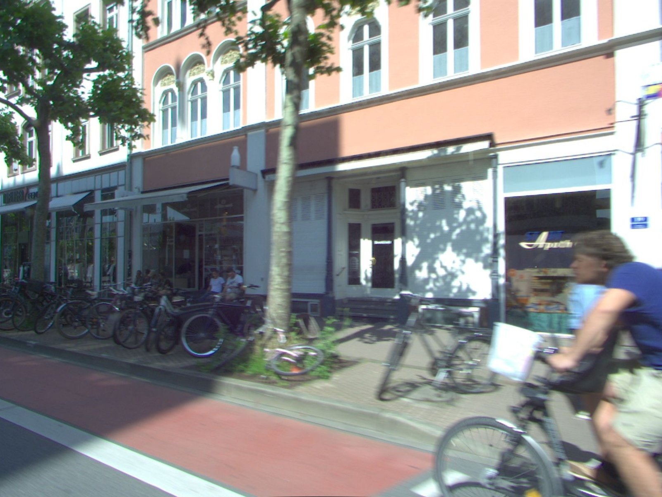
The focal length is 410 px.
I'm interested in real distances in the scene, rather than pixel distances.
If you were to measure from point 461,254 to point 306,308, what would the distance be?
472cm

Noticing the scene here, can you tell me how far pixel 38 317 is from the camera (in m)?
8.16

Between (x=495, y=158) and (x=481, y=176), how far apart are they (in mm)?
518

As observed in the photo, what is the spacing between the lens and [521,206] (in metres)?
9.61

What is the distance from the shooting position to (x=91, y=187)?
55.7 ft

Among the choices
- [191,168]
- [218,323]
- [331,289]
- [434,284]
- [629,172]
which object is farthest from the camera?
[191,168]

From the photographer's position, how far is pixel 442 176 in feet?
33.0

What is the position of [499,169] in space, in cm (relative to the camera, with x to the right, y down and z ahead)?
(380, -172, 936)

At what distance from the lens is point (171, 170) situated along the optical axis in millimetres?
14744

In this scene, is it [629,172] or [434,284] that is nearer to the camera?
[629,172]

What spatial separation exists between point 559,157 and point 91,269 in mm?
17517

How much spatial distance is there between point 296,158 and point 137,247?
1178 centimetres

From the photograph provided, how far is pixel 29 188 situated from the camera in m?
19.5

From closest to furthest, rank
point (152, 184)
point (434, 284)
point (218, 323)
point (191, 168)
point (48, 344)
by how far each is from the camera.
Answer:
point (218, 323), point (48, 344), point (434, 284), point (191, 168), point (152, 184)

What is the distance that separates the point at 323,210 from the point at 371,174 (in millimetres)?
1703

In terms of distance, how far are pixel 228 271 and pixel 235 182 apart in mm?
2690

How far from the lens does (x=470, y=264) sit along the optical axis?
967 cm

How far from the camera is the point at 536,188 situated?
29.2ft

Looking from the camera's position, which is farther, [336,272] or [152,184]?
[152,184]

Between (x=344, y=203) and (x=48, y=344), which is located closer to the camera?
(x=48, y=344)

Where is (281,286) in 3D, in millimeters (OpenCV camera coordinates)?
(-722, 541, 5924)

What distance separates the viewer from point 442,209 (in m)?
10.1

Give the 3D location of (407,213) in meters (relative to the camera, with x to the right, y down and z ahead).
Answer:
(1.95, -0.86, 10.47)
